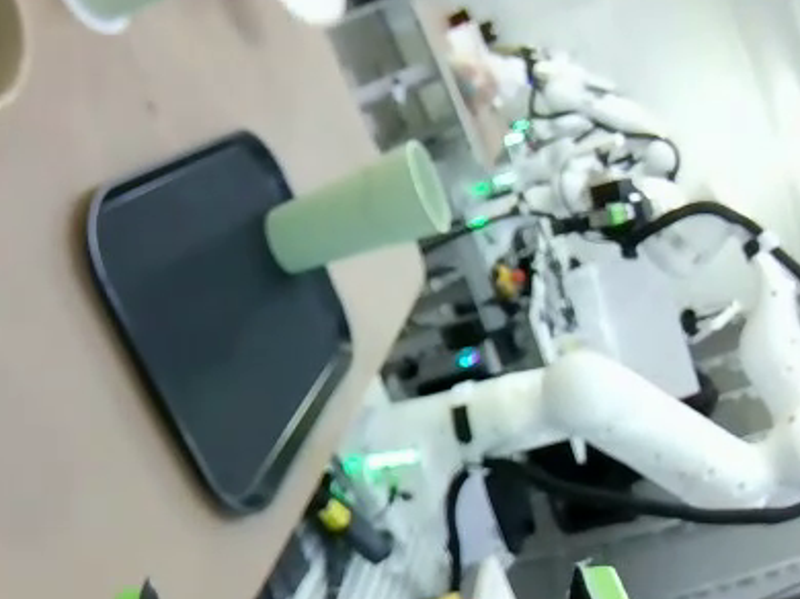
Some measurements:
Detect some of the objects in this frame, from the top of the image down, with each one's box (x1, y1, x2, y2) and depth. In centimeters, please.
- black tray: [86, 133, 353, 515]; 61.1 cm
- light green cup: [265, 142, 451, 273]; 63.8 cm

